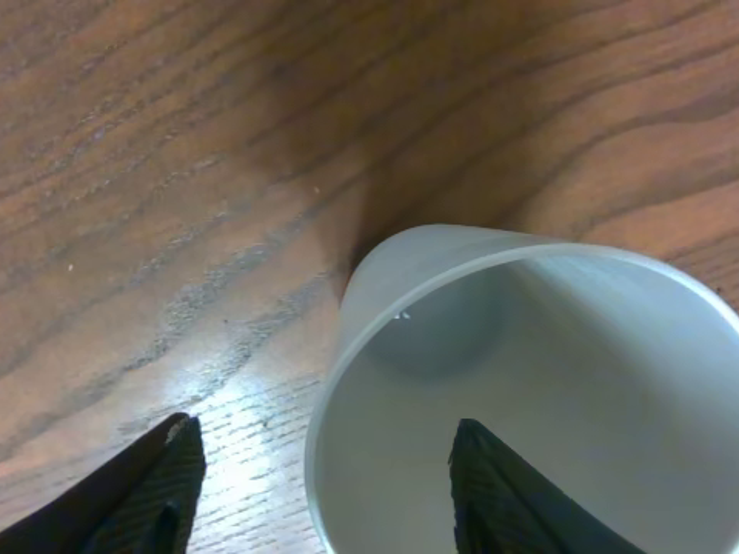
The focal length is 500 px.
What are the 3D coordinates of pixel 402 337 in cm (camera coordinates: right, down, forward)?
(1.0, 2.0, 16.3)

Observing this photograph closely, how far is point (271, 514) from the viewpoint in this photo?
6.99 inches

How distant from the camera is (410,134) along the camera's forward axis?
5.82 inches

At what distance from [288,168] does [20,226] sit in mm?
85

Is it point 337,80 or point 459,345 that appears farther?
point 459,345

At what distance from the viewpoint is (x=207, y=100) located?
5.51 inches

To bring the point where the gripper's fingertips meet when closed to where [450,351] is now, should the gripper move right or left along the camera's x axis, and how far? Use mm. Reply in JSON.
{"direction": "right", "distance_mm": 36}

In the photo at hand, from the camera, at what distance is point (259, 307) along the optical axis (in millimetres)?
157

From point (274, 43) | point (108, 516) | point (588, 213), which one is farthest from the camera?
point (588, 213)

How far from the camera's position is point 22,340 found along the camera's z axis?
15.3 cm

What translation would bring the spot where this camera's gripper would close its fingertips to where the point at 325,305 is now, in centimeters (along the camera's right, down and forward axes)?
(-0.5, -2.5, 6.5)

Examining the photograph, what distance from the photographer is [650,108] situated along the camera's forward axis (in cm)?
15.2

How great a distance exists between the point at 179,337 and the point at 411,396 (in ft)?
0.256

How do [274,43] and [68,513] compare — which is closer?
[68,513]

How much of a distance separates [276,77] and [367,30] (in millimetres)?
29

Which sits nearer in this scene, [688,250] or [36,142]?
[36,142]

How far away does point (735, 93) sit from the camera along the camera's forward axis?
15.4 cm

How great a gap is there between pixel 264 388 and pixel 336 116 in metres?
0.090

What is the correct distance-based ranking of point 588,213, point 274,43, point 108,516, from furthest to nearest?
point 588,213
point 274,43
point 108,516

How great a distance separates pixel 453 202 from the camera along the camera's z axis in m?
0.154

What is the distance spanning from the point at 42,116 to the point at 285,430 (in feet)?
0.408

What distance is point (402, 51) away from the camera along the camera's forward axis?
142mm

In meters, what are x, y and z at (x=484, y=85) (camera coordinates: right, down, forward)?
(0.032, -0.055, 0.146)

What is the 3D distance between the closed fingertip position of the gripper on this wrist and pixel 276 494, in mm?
95

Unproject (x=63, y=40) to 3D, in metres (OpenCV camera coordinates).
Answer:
(-0.086, -0.067, 0.132)

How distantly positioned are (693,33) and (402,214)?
0.095 meters

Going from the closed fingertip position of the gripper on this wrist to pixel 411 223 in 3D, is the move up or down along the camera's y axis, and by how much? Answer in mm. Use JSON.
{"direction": "up", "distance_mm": 51}
